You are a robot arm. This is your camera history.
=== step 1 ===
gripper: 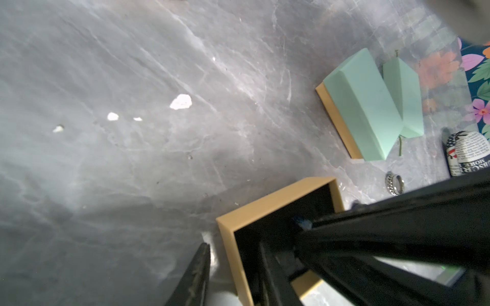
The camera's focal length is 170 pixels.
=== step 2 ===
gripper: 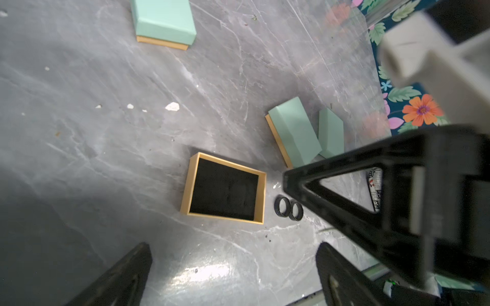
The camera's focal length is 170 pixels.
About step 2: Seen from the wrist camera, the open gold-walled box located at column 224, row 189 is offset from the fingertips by 1.2 centimetres left.
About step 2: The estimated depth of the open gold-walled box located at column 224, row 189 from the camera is 16.3 centimetres.
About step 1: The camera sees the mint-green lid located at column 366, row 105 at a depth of 13.9 centimetres.
